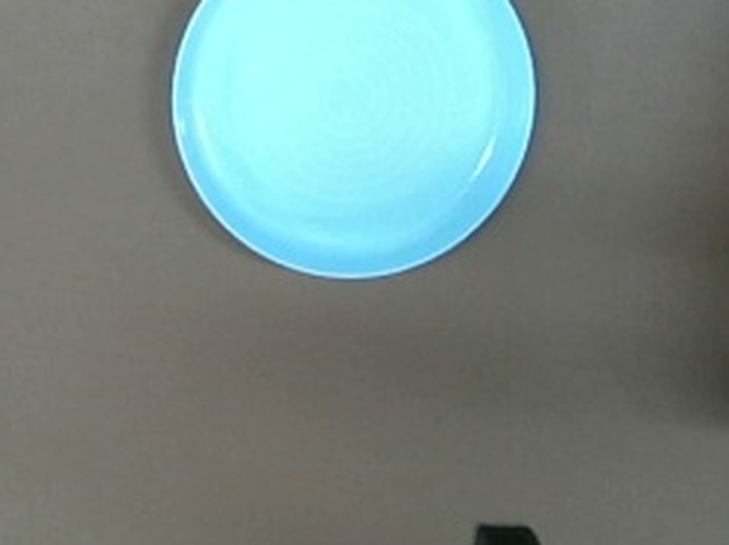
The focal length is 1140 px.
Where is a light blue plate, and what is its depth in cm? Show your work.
Position in the image: (352, 74)
Opposite edges: (174, 96), (534, 96)
Apparent size = 534 - 174 = 360 px
Real size ~ 18.4 cm
Depth = focal length * real size / apparent size = 1140 * 18.4 / 360 = 58.3 cm
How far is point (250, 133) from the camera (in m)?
0.592
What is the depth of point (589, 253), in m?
0.610
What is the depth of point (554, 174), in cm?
60.5
